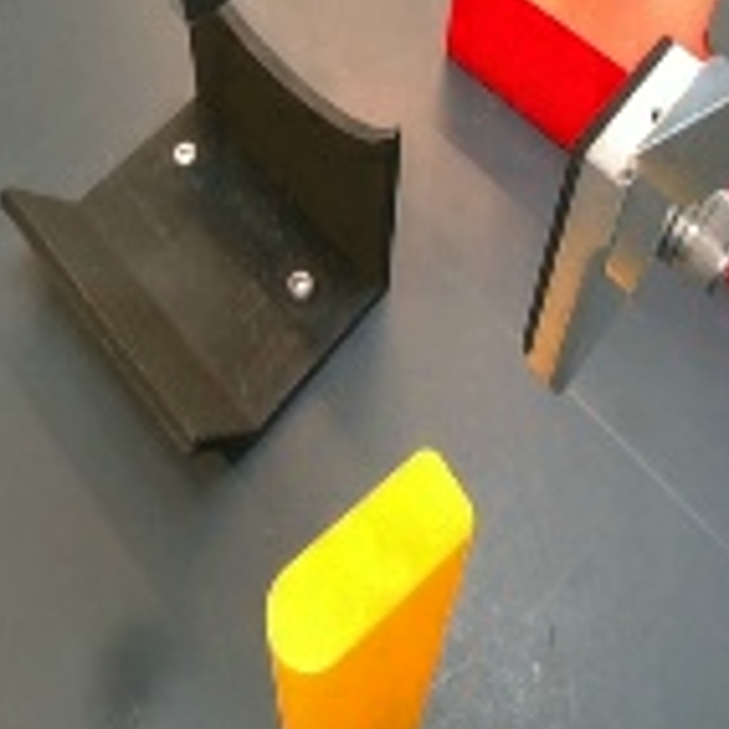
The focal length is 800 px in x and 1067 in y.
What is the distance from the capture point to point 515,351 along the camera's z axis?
334 mm

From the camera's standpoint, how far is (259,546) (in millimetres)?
299

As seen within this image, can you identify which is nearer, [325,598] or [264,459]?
[325,598]

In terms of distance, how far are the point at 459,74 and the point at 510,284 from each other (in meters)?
0.10

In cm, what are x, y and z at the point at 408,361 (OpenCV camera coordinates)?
(1.8, -0.1, 33.1)

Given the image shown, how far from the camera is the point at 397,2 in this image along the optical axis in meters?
0.41

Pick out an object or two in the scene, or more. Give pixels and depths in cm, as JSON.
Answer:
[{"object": "fixture", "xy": [207, 274], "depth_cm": 33.6}]

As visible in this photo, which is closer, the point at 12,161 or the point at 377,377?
the point at 377,377

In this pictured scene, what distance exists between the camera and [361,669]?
0.498 feet

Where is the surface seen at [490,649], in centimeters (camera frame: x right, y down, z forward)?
(4.4, 7.5, 28.8)

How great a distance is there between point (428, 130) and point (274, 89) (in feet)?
0.30

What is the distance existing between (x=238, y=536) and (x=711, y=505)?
0.587 ft

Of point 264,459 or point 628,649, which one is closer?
point 628,649

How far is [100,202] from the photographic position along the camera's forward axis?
0.35m

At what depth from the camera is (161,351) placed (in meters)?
0.30

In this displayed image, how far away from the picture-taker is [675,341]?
1.114ft

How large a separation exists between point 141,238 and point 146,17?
0.370 feet

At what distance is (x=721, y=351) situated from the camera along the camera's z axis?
0.34 metres
